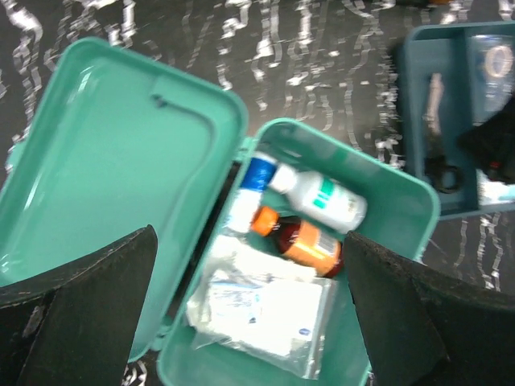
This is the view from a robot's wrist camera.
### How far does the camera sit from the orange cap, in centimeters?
31.6

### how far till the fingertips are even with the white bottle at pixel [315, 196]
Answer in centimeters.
11.8

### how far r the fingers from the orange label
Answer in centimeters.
18.1

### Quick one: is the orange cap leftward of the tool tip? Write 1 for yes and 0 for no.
0

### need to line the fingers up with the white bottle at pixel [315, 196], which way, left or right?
right

